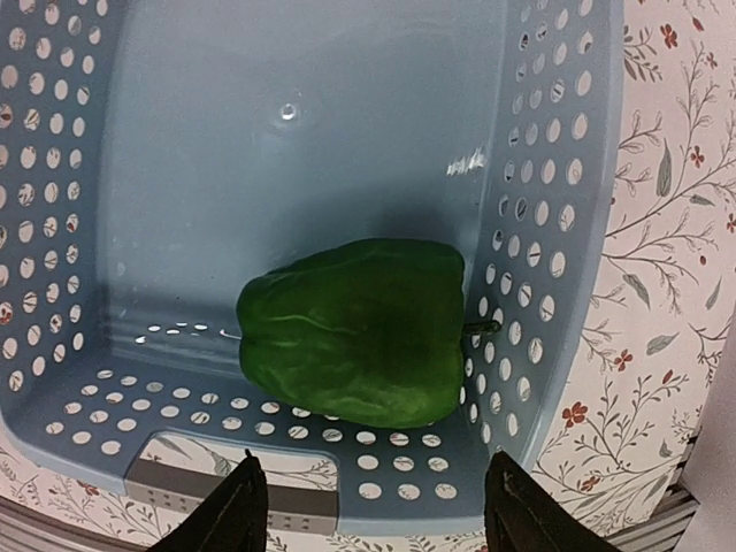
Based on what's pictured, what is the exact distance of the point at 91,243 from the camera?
0.538 feet

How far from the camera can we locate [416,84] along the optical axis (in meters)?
0.163

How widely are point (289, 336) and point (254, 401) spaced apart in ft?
0.195

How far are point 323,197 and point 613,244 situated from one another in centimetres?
15.9

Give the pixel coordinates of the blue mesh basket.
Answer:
(345, 115)

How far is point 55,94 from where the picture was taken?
0.385 ft

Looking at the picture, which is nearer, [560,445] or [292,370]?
[292,370]

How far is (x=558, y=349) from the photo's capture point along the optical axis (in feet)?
0.365

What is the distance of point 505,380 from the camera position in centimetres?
14.1

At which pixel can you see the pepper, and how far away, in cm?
(357, 331), 13.0 cm

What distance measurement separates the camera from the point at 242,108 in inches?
6.33

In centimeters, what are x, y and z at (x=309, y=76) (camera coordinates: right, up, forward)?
(-2.7, 8.9, 16.0)

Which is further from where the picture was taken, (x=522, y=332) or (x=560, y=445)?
(x=560, y=445)

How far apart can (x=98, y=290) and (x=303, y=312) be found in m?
0.127

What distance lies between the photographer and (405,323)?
0.430ft

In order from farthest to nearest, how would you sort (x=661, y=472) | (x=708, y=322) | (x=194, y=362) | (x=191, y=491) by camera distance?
(x=661, y=472), (x=708, y=322), (x=194, y=362), (x=191, y=491)

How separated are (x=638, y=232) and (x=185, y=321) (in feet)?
0.827

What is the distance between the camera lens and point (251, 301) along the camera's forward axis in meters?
0.139

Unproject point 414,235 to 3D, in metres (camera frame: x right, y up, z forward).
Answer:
(0.020, 0.018, 0.179)
